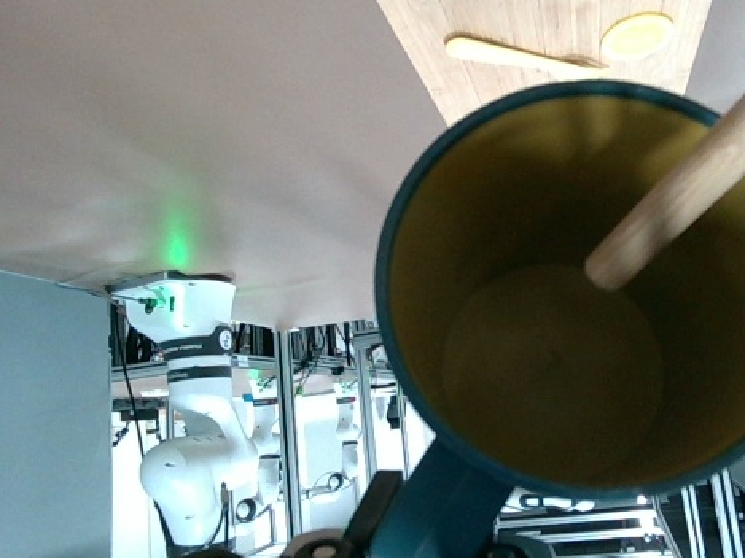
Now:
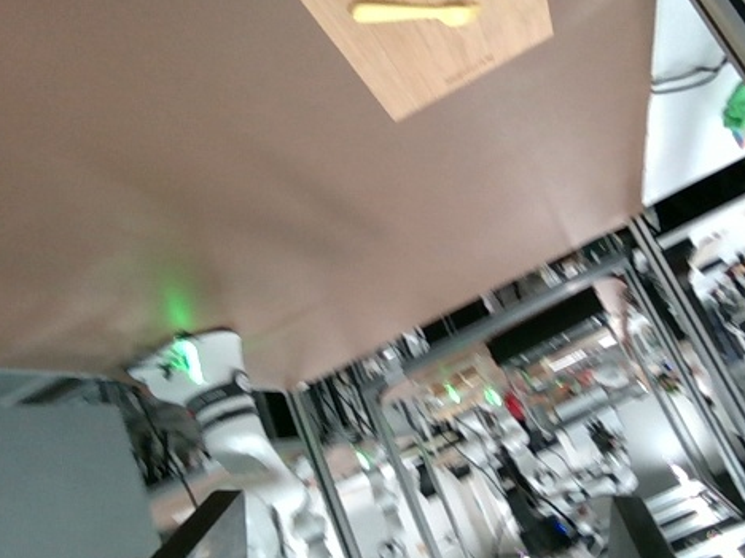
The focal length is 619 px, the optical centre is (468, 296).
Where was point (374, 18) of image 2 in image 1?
[473, 56]
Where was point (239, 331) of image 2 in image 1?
[237, 281]
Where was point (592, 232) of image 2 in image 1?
hidden
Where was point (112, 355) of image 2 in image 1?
[95, 274]
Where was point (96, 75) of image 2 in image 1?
[108, 37]
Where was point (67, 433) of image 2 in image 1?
[47, 304]
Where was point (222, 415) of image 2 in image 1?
[192, 369]
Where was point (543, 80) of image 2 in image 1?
hidden
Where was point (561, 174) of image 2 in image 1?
hidden
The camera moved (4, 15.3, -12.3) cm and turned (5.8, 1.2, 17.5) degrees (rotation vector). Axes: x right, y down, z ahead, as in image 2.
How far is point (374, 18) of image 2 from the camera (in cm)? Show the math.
Same point in image 1: (473, 56)
Lens distortion: small
Without the rotation = (473, 56) rotated by (-5.8, -1.2, -17.5) degrees = (399, 136)
Shift in y = 136 - 18 = 118 px
Pixels from centre = 136 - 296 = -160 px
Depth = (focal length · move down - pixels from centre · move ahead) / shift = (619 · 15.3 - (-160) · (-12.3)) / 118 = (9470.7 - 1968) / 118 = 7502.7 / 118 = 63.6 cm
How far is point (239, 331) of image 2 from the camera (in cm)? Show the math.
Same point in image 1: (237, 281)
Lens distortion: small
Without the rotation = (237, 281) rotated by (-5.8, -1.2, -17.5) degrees = (236, 416)
Shift in y = 416 - 331 = 85 px
Pixels from centre = 416 - 296 = 120 px
Depth = (focal length · move down - pixels from centre · move ahead) / shift = (619 · 15.3 - 120 · (-12.3)) / 85 = (9470.7 - (-1476)) / 85 = 10946.7 / 85 = 128.8 cm
